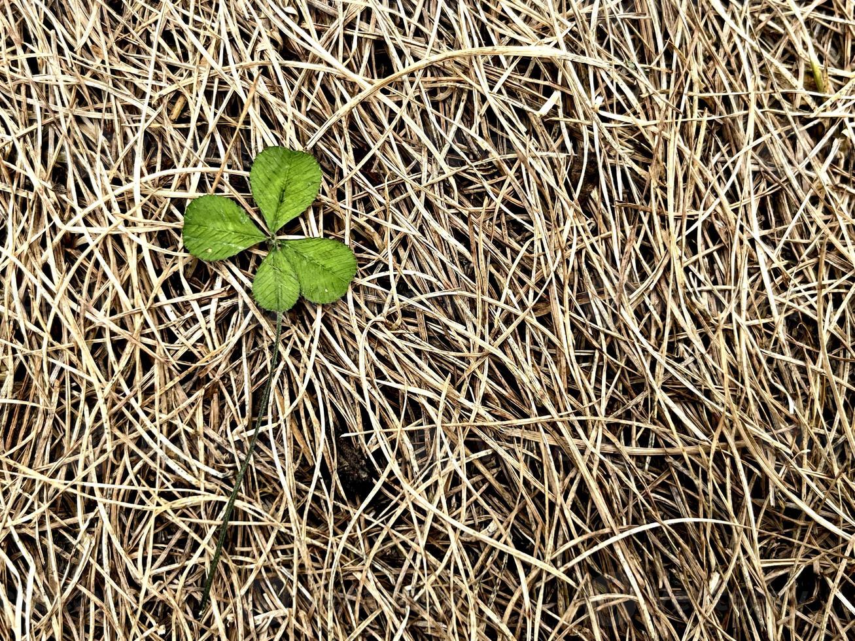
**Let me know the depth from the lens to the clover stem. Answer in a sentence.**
Relative to the camera, the clover stem sits at a depth of 7.1 inches.

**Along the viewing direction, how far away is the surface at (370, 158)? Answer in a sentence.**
The z-distance from the camera to the surface at (370, 158) is 7.2 inches.

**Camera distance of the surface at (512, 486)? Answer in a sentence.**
From where the picture was taken, the surface at (512, 486) is about 7.2 inches away.

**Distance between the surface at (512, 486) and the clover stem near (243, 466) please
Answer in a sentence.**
As the crow flies, the surface at (512, 486) to the clover stem near (243, 466) is 2.2 inches.

